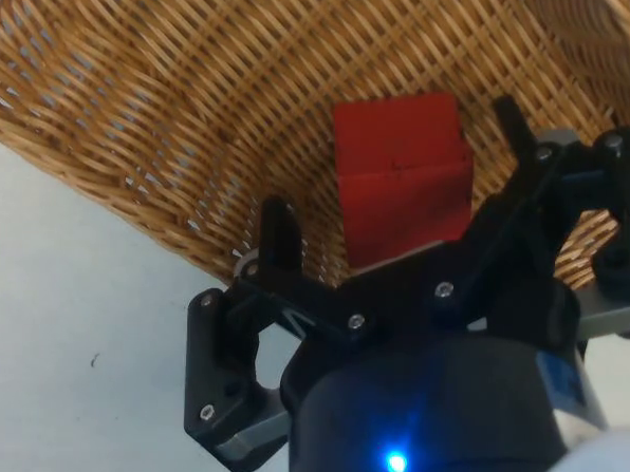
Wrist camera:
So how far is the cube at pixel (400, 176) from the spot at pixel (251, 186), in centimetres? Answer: 7.9 cm
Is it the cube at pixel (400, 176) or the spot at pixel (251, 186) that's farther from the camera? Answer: The spot at pixel (251, 186)
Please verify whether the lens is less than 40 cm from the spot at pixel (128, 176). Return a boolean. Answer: True
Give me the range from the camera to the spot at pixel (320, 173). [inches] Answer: 11.9 in
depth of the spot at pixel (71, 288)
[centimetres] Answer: 36.4 cm
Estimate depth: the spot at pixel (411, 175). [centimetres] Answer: 23.7 cm
